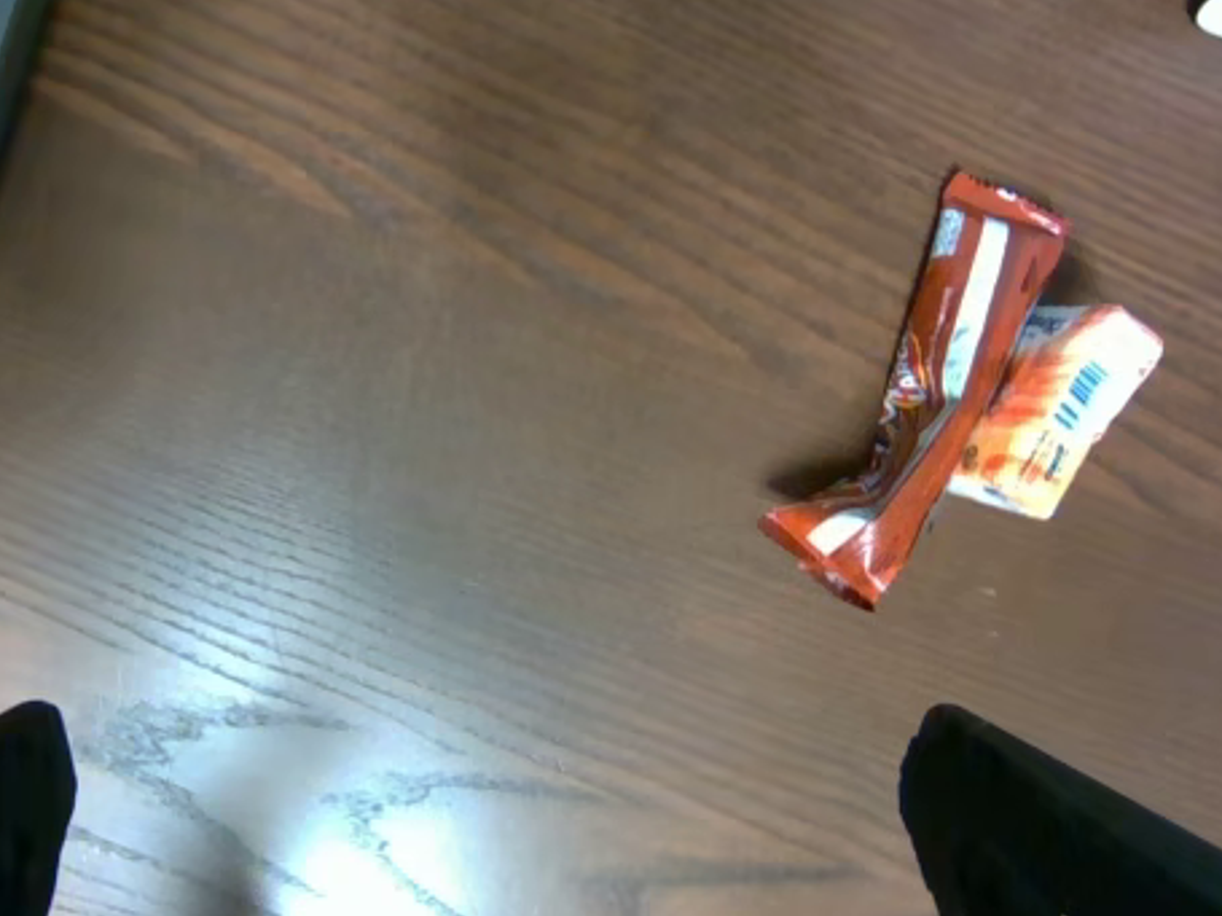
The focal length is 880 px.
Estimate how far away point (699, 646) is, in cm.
34.8
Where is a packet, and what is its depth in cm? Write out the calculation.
Position in the image: (1083, 361)
Edges: (1012, 509), (1109, 306)
Size in the image = sqrt((1109 - 1012)^2 + (509 - 306)^2) = 225 px
Real size: about 7.7 cm
Depth = focal length * real size / size in the image = 880 * 7.7 / 225 = 30.1 cm
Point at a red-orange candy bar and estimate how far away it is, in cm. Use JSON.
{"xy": [850, 533], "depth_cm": 31.2}
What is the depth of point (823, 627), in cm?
35.2
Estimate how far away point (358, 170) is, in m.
0.322
